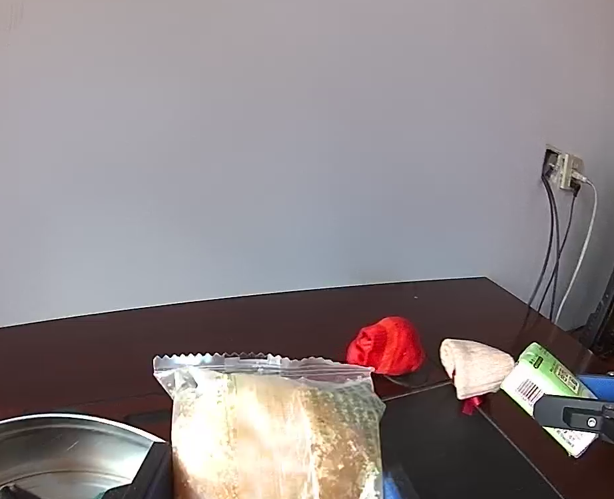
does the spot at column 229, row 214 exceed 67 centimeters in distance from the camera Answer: no
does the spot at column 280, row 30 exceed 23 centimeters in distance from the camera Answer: yes
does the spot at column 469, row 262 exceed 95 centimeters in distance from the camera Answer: no
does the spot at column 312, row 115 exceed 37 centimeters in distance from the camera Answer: yes
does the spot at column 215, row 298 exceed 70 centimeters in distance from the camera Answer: no
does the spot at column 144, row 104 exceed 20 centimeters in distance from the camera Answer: yes
